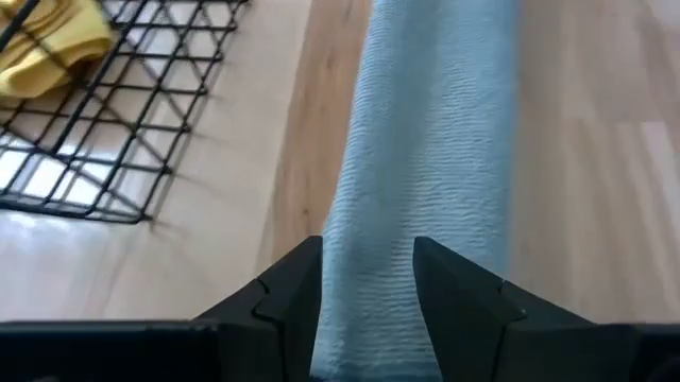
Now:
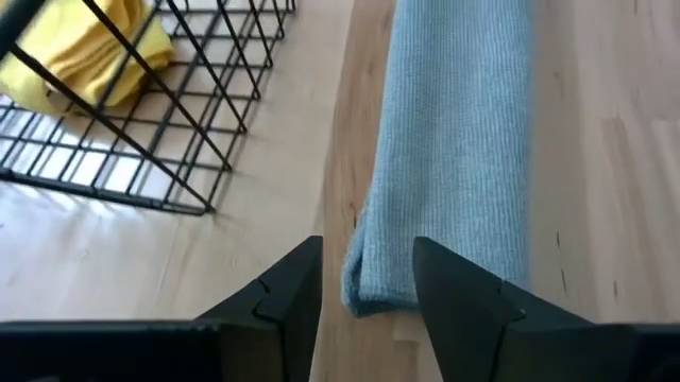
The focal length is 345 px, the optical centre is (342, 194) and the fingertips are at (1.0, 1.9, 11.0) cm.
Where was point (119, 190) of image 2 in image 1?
[41, 193]
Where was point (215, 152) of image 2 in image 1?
[152, 151]
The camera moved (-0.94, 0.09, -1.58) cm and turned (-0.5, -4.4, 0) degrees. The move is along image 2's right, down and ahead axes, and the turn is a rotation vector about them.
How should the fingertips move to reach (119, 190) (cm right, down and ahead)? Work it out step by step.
Same point in image 1: (41, 193)
Lens distortion: small
With the camera's turn undone = (41, 193) rotated by (0.5, 4.4, 0) degrees = (85, 190)
Parallax in x = 85 − 119 = -34 px
Pixels from centre = 85 − 342 = -257 px
Depth = (focal length × move right − pixels from centre × move ahead) ÷ parallax = (345 × (-0.94) − (-257) × (-1.58)) ÷ (-34) = (-324.3 − 406.06) ÷ (-34) = -730.36 ÷ (-34) = 21.5 cm
Right of the camera ≈ -14.1 cm
Down from the camera ≈ -0.2 cm
From the fingertips = (right, down, depth) − fingertips = (-14.1, -0.2, 21.5) − (1.0, 1.9, 11.0) = (-15.1, -2.1, 10.5) cm
If I closed now, would that point be between the fingertips? no
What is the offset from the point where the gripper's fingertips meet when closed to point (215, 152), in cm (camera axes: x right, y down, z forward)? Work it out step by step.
Same point in image 1: (152, 151)
Lens distortion: small
With the camera's turn undone = (152, 151) rotated by (0.5, 4.4, 0) degrees = (185, 150)
Parallax in x = 185 − 215 = -30 px
Pixels from centre = 185 − 342 = -157 px
Depth = (focal length × move right − pixels from centre × move ahead) ÷ parallax = (345 × (-0.94) − (-157) × (-1.58)) ÷ (-30) = (-324.3 − 248.06) ÷ (-30) = -572.36 ÷ (-30) = 19.1 cm
Right of the camera = (x − centre x) × depth ÷ focal length = (215 − 342) × 19.1 ÷ 345 = -7.0 cm
Down from the camera = (y − centre y) × depth ÷ focal length = (152 − 194) × 19.1 ÷ 345 = -2.3 cm
From the fingertips = (right, down, depth) − fingertips = (-7.0, -2.3, 19.1) − (1.0, 1.9, 11.0) = (-8.0, -4.2, 8.1) cm
If I closed now, would that point be between the fingertips? no
